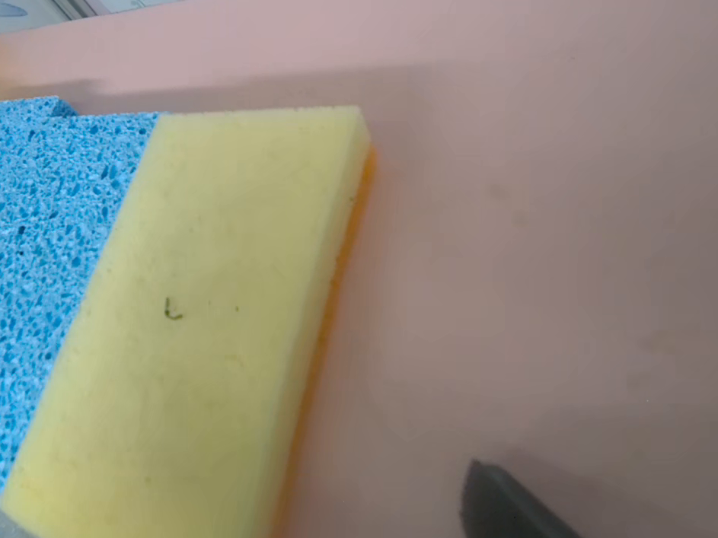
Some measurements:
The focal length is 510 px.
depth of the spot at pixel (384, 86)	16 cm
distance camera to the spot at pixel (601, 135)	14 cm
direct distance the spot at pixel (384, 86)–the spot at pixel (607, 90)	6 cm
